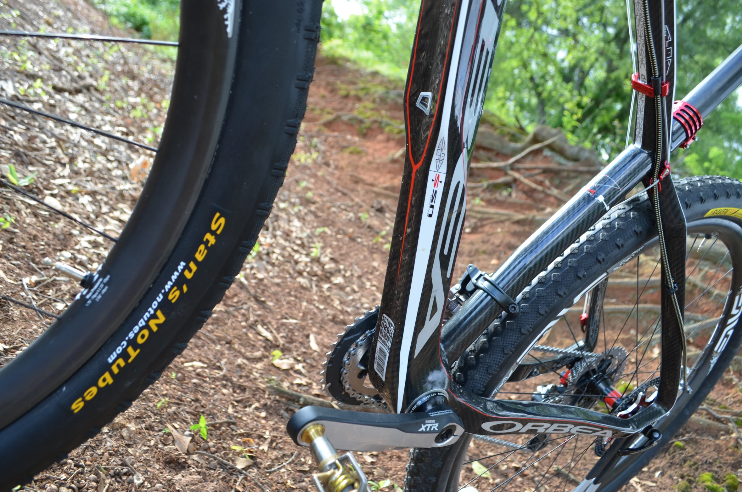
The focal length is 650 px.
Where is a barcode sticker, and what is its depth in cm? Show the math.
Position in the image: (384, 346)
Edges: (381, 380), (387, 316)
Span in the image = √((387 − 381)² + (380 − 316)²) = 64 px
Actual span ≈ 7.3 cm
Depth = focal length × actual span ÷ span in the image = 650 × 7.3 ÷ 64 = 74.1 cm
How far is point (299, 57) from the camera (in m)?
0.593
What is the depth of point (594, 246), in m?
0.796
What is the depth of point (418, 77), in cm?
66.7
